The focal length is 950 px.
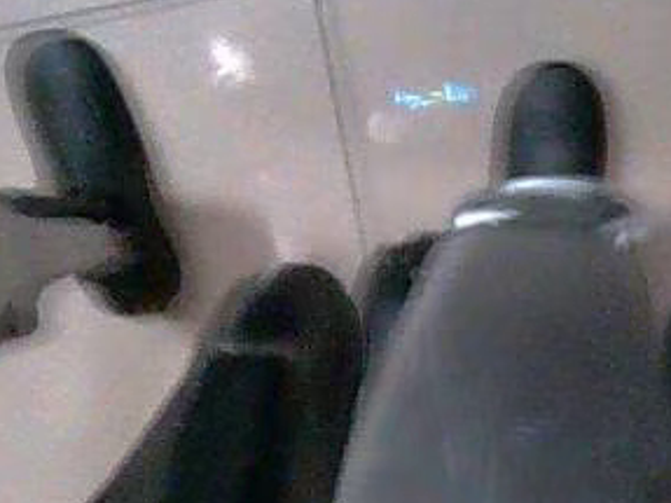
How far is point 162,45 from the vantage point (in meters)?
0.638

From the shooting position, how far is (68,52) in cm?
61.7

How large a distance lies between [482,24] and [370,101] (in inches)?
3.44

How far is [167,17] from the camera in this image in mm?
635

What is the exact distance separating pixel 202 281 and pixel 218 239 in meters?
0.033

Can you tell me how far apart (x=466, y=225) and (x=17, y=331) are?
24.6cm

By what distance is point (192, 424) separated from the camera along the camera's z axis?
7.0 centimetres

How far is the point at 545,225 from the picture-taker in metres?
0.353

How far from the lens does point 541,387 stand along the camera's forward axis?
0.521ft

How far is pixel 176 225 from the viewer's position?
2.174ft

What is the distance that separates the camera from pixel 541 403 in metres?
0.155

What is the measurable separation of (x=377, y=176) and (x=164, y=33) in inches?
6.62

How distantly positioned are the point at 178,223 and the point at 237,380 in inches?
23.49

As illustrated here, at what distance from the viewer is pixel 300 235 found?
0.644 metres

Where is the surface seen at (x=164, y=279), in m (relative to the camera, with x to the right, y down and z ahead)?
(-0.110, 0.018, 0.637)

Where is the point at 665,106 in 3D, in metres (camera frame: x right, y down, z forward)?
(0.206, -0.090, 0.571)

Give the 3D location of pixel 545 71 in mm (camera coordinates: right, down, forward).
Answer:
(129, -110, 567)
